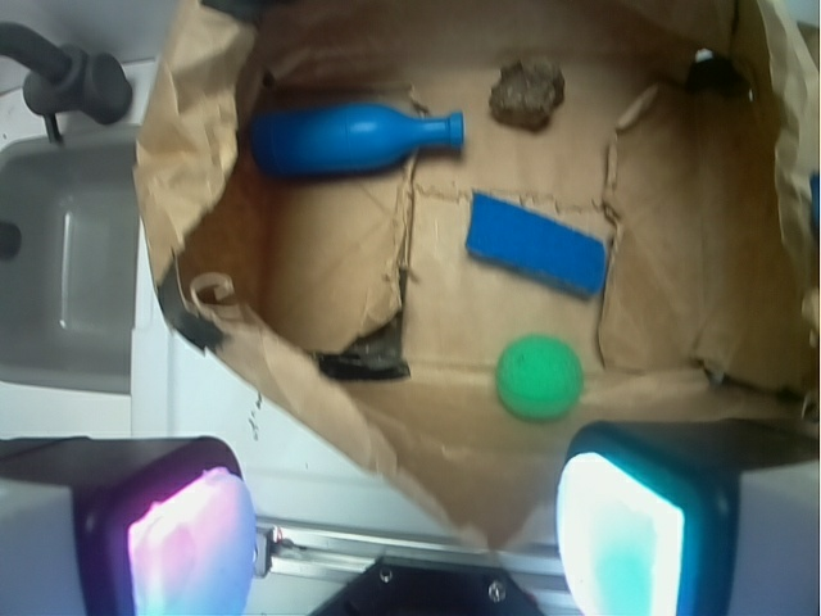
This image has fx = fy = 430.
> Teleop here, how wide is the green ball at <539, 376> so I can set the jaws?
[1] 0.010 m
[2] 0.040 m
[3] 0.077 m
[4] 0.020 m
2
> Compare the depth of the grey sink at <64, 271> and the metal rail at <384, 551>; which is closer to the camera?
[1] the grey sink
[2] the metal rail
2
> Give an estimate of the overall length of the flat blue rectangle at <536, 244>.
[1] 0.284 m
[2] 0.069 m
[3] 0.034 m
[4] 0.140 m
2
